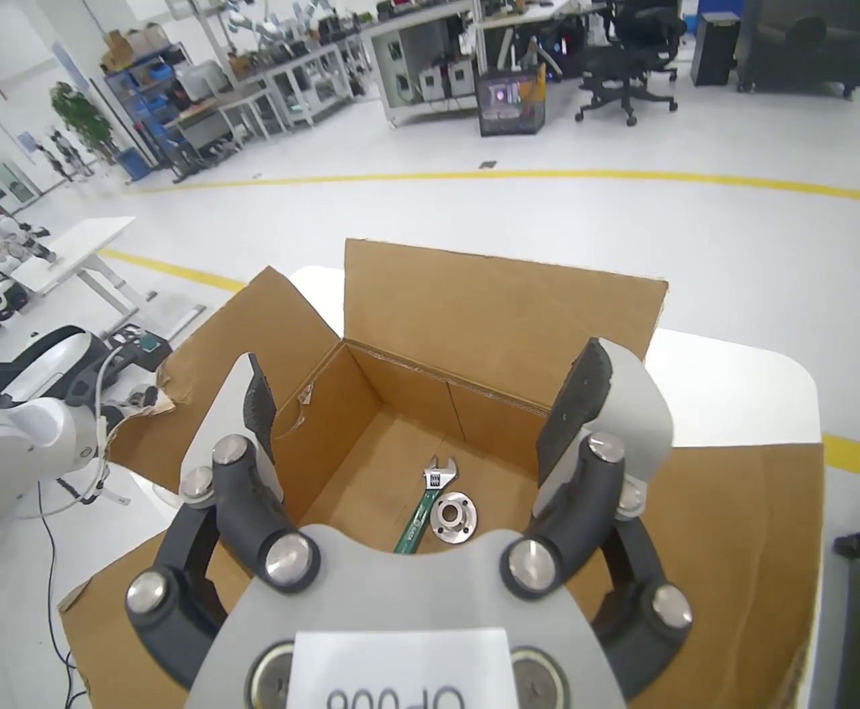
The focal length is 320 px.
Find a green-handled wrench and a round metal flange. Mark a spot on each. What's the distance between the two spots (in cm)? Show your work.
Green-handled wrench: at (422, 511), depth ≈ 39.1 cm
Round metal flange: at (456, 511), depth ≈ 38.3 cm
Difference across the image ≈ 4.1 cm
Depth difference = 39.1 - 38.3 = 0.8 cm
Total distance = √(difference across the image² + depth difference²) = √(4.1² + 0.8²) = 4.2 cm
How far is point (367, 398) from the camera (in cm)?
46.2
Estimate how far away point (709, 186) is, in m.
1.565
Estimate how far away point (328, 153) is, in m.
3.169
